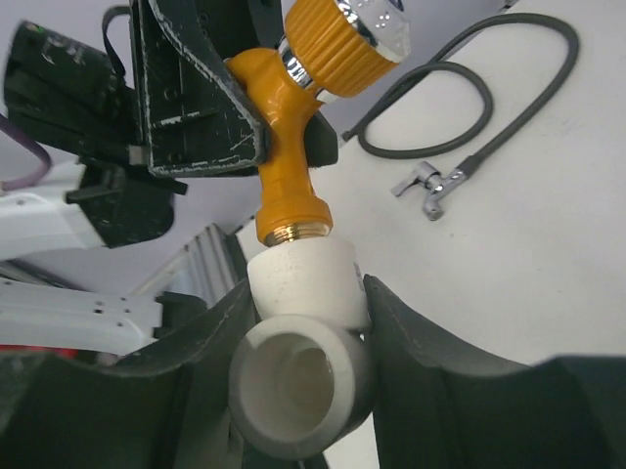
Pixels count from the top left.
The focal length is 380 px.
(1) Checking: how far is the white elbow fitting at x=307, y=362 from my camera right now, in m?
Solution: The depth is 0.115 m.
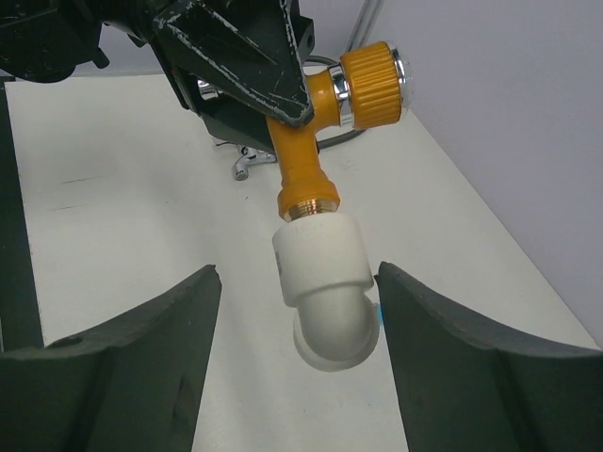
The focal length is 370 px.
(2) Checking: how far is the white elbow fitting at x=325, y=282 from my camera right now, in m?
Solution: The depth is 0.128 m.
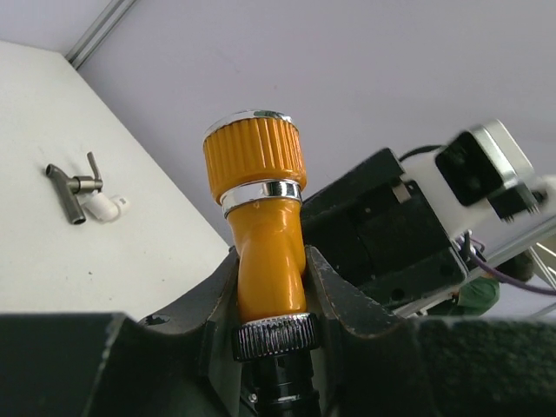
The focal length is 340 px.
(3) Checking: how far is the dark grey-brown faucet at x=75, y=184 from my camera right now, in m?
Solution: The depth is 0.536 m.
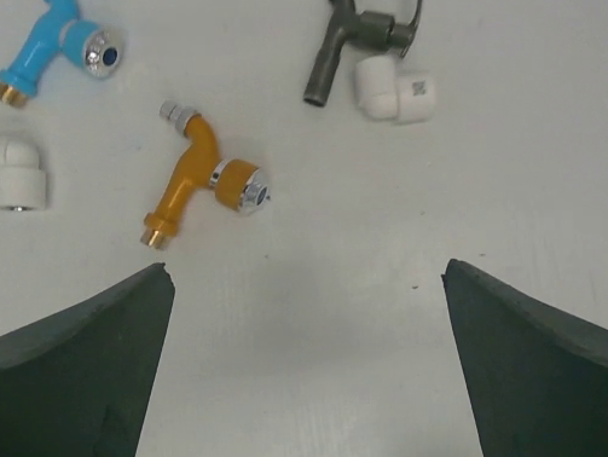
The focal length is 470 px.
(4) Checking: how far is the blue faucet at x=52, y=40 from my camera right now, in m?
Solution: The depth is 0.370 m.
